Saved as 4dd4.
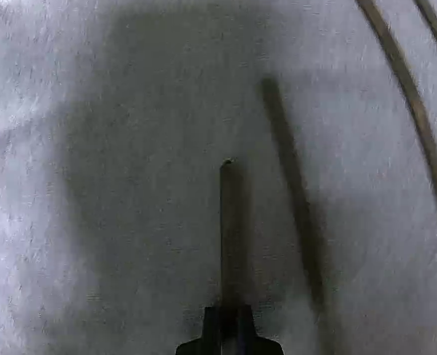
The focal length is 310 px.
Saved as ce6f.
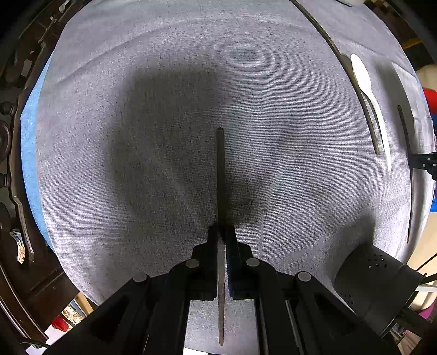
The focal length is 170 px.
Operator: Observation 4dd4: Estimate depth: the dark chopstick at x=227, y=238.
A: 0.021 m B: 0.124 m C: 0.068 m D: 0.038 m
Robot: B
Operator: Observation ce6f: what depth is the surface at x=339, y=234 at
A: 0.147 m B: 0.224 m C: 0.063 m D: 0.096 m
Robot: A
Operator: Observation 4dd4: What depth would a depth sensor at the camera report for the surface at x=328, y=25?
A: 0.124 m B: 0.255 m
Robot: A
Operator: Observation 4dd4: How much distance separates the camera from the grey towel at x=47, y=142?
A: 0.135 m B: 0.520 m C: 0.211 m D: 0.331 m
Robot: A
